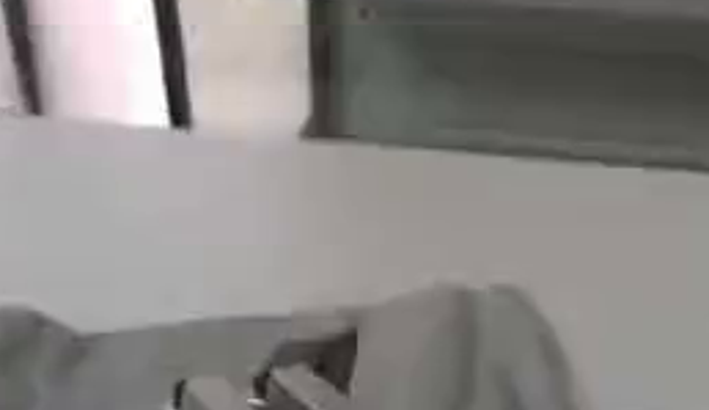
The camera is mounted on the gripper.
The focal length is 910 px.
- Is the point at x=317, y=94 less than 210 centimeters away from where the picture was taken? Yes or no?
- yes
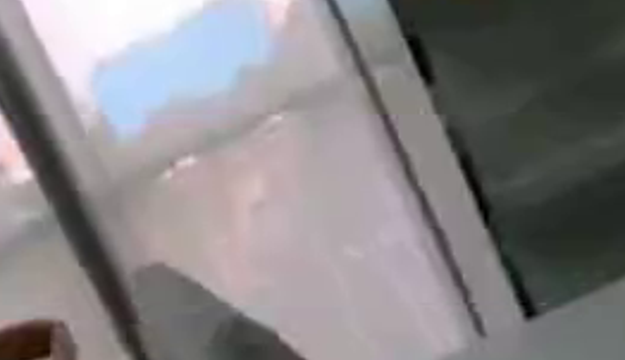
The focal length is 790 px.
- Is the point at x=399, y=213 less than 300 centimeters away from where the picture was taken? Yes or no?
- yes
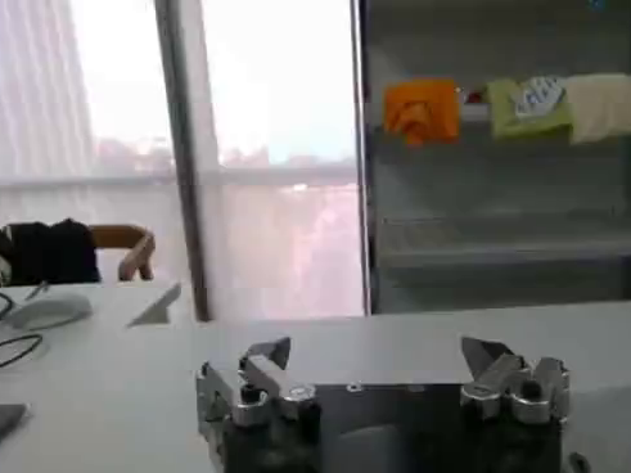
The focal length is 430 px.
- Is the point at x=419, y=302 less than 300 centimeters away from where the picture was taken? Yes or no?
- yes
